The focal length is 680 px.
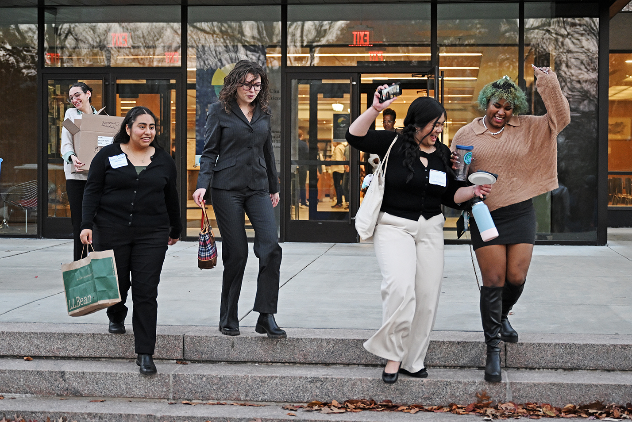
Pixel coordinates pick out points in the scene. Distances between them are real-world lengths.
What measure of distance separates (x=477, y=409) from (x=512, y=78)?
6903 mm

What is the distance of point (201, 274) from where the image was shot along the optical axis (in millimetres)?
7449

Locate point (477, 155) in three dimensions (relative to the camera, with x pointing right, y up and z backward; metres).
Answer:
(1.01, 0.35, -4.30)

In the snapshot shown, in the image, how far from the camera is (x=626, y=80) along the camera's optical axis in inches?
539

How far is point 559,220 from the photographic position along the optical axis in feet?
33.0

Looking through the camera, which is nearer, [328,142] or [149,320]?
[149,320]

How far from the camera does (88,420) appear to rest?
165 inches

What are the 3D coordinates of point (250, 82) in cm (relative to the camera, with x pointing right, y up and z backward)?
(-43, 85, -454)

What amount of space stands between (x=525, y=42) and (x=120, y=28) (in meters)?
6.14

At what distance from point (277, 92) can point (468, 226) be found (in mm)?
6379

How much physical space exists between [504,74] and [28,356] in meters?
7.68

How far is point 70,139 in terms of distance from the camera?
5.77 meters

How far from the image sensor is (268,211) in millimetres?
4664

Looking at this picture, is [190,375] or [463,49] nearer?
[190,375]

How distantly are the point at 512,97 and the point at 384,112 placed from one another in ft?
17.9

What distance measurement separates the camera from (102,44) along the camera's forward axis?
10.6 meters

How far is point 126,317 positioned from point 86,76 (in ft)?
21.0

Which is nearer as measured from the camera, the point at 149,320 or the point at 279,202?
the point at 149,320

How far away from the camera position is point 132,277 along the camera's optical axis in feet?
14.3

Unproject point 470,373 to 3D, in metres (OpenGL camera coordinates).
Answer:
(1.00, -1.05, -4.42)

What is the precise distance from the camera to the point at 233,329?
184 inches
